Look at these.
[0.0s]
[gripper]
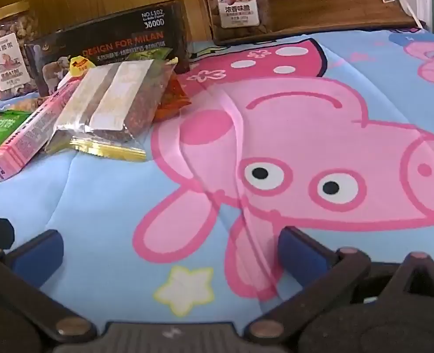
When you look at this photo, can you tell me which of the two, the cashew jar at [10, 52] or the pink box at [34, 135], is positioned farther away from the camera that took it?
The cashew jar, by depth.

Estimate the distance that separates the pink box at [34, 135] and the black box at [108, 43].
My estimate is 6.1 inches.

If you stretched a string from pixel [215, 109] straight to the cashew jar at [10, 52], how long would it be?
About 15.0 inches.

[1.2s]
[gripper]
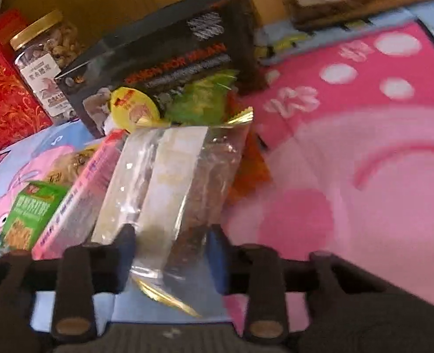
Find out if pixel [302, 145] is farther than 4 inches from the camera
Yes.

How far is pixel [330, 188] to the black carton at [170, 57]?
It's about 6.8 inches.

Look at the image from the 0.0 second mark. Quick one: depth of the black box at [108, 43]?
It's roughly 13.3 inches from the lens.

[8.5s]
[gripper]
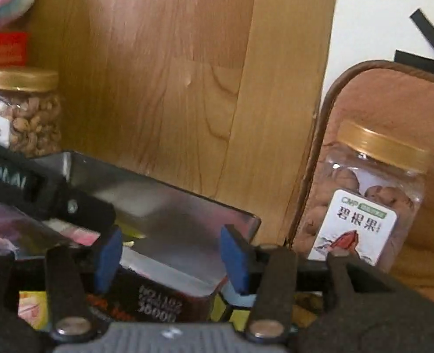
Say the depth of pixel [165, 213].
Close to 11.3 inches.

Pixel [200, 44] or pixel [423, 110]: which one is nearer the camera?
Pixel [423, 110] is closer to the camera.

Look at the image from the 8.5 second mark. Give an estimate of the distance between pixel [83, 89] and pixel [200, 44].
approx 7.0 inches

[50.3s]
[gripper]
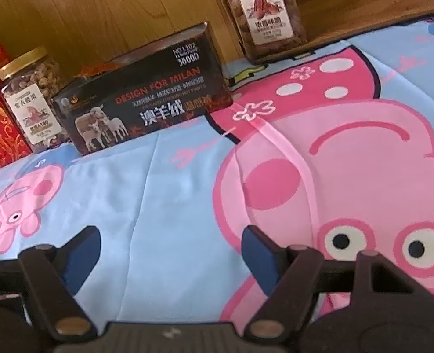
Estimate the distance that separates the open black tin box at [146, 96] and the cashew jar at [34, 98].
Approximately 8.5 inches.

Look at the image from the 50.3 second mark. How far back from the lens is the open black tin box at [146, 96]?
That's 13.4 inches.

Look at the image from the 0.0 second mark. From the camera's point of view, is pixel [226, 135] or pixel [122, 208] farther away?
Looks like pixel [226, 135].

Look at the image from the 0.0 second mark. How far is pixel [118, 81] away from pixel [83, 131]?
Around 2.1 inches.

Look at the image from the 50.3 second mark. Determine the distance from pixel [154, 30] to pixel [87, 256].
Close to 19.5 inches.

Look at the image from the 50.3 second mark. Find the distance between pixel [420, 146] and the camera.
Estimated at 7.7 inches.

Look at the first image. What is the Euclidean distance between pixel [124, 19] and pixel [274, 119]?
approx 8.4 inches

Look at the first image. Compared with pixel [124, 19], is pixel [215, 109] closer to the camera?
Yes.

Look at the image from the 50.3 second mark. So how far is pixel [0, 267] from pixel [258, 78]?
I'd say 14.1 inches.

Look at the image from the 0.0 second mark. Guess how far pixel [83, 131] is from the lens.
Somewhere near 8.9 inches.

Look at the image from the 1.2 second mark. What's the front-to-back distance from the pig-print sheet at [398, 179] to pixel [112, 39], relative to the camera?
Pixel [112, 39] is 9.0 inches farther back.

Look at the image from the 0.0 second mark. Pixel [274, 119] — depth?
9.5 inches.

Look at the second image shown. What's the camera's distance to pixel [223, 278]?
The depth is 3.6 inches.

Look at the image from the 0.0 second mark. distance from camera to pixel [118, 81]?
Approximately 9.7 inches.

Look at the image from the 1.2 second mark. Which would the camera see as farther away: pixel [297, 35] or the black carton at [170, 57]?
It's pixel [297, 35].

